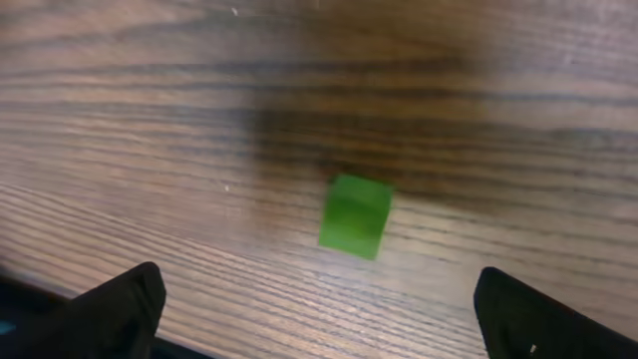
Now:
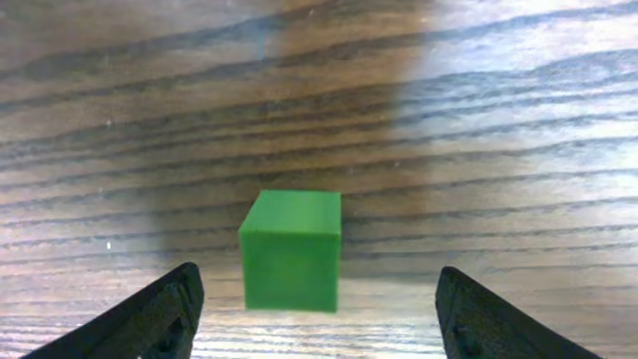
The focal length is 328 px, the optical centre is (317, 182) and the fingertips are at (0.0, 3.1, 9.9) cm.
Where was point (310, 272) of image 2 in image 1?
[364, 230]
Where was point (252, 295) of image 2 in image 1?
[322, 237]
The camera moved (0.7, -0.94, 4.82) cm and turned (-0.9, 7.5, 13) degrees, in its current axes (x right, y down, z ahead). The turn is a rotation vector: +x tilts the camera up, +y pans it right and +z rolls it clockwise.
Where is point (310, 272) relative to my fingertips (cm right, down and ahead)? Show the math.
Match in image 1: (364, 230)
Lens distortion: small
With the camera's turn undone = (364, 230) rotated by (0.9, -7.5, -13) degrees = (330, 217)
Disparity in y = 217 - 272 = -55 px
Pixels from centre = 217 - 182 = 35 px
Depth = (focal length * move down - pixels from centre * move ahead) / disparity = (328 * (-0.94) - 35 * 4.82) / (-55) = (-308.32 - 168.7) / (-55) = -477.02 / (-55) = 8.7 cm
Right of the camera = (x - centre x) * depth / focal length = (310 - 317) * 8.7 / 328 = -0.2 cm
Down from the camera = (y - centre y) * depth / focal length = (272 - 182) * 8.7 / 328 = 2.4 cm
Offset = (right, down, depth) - fingertips = (-0.2, 2.4, 8.7) - (0.0, 3.1, 9.9) = (-0.2, -0.7, -1.2) cm
If I closed now, would that point be between the fingertips? maybe
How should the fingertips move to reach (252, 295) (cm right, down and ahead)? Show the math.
Match in image 1: (322, 237)
Lens distortion: small
With the camera's turn undone = (322, 237) rotated by (0.9, -7.5, -13) degrees = (291, 234)
Disparity in y = 234 - 295 = -61 px
Pixels from centre = 234 - 182 = 52 px
Depth = (focal length * move down - pixels from centre * move ahead) / disparity = (328 * (-0.94) - 52 * 4.82) / (-61) = (-308.32 - 250.64) / (-61) = -558.96 / (-61) = 9.2 cm
Right of the camera = (x - centre x) * depth / focal length = (252 - 317) * 9.2 / 328 = -1.8 cm
Down from the camera = (y - centre y) * depth / focal length = (295 - 182) * 9.2 / 328 = 3.2 cm
Offset = (right, down, depth) - fingertips = (-1.8, 3.2, 9.2) - (0.0, 3.1, 9.9) = (-1.8, 0.1, -0.7) cm
If I closed now, would that point be between the fingertips? yes
